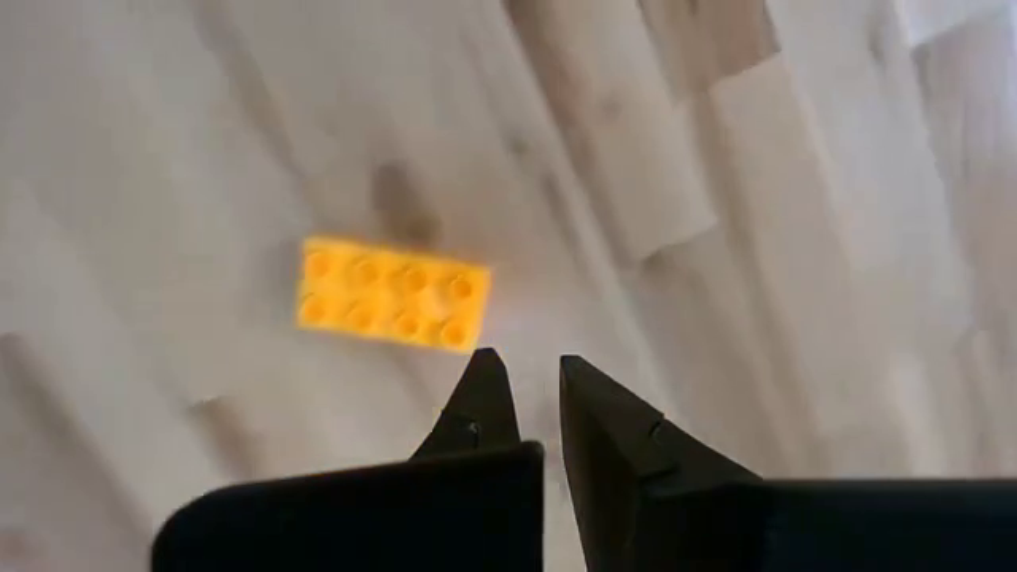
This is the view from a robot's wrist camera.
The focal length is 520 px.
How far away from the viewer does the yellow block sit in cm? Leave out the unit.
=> 18.1
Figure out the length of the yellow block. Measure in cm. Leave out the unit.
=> 6.3
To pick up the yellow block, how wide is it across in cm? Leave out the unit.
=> 3.2
